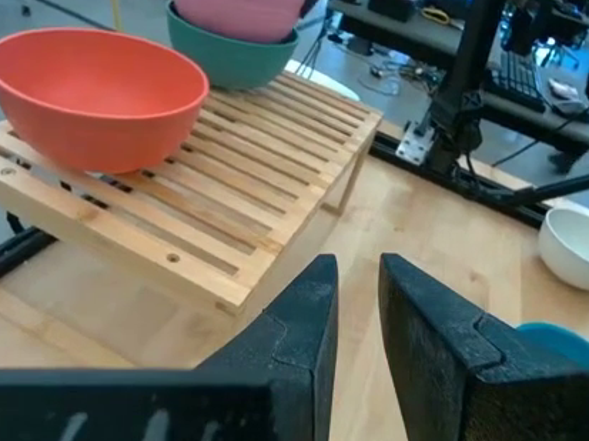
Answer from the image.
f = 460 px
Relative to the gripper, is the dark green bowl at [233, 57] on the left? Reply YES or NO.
YES.

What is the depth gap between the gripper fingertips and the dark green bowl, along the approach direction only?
40.2 cm or so.

